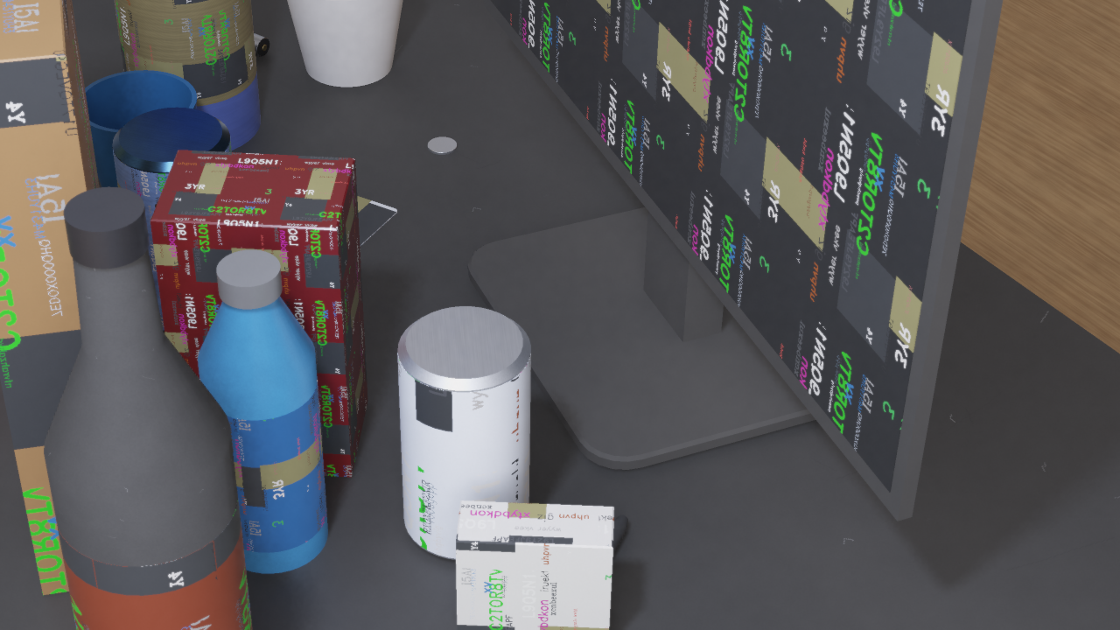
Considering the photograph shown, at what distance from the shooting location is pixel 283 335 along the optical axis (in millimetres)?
941

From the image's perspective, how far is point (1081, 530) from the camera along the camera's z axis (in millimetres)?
1051

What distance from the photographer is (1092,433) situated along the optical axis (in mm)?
1114

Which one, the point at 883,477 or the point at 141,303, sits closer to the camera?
the point at 141,303

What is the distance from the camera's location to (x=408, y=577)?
3.323 ft

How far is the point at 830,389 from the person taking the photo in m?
0.966

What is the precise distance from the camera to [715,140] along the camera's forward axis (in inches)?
40.39

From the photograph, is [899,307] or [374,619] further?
[374,619]

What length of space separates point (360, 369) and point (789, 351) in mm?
242

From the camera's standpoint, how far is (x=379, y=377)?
1.141m

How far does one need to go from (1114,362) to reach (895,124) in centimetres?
38.1

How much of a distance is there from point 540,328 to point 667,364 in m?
0.080

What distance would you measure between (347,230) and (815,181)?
24.3 centimetres

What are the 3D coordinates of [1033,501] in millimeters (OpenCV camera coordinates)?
(257, 101, 1068)

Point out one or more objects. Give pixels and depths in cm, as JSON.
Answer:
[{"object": "bottle", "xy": [268, 413], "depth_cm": 94.9}, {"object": "coin", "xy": [442, 145], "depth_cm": 133.5}]

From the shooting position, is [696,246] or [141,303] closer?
[141,303]

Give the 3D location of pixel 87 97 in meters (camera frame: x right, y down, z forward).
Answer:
(-0.298, -0.137, 1.243)

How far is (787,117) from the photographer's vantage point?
94.3 centimetres
